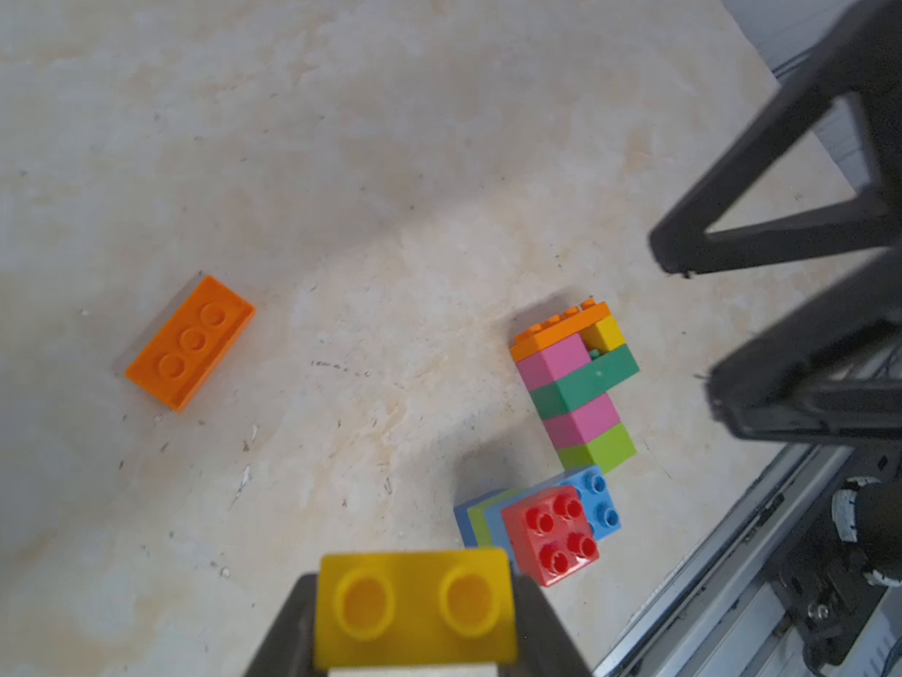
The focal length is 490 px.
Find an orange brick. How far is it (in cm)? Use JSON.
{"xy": [188, 347], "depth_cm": 24.8}
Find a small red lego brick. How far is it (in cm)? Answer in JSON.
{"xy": [547, 527], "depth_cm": 21.5}
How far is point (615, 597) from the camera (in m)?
0.294
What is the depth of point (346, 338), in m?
0.288
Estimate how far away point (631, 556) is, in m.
0.306
